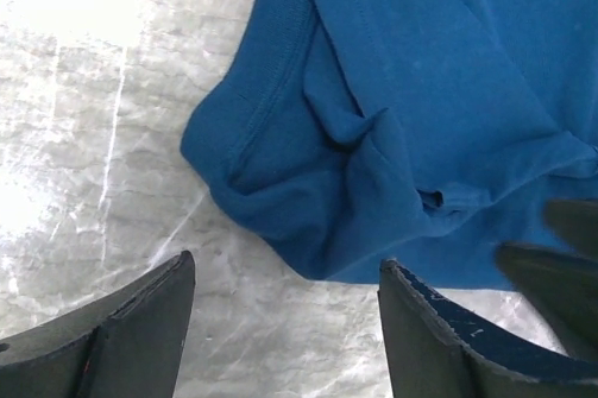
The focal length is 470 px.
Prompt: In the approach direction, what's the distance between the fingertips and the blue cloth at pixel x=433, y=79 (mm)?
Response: 111 millimetres in the pointing direction.

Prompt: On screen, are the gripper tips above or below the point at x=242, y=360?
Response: The gripper tips appear above the point at x=242, y=360 in the photo.

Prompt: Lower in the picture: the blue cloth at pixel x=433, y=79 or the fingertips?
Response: The fingertips are lower in the picture.

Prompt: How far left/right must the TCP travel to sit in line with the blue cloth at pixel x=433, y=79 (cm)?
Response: 6.7 centimetres to the right to line up with the blue cloth at pixel x=433, y=79.

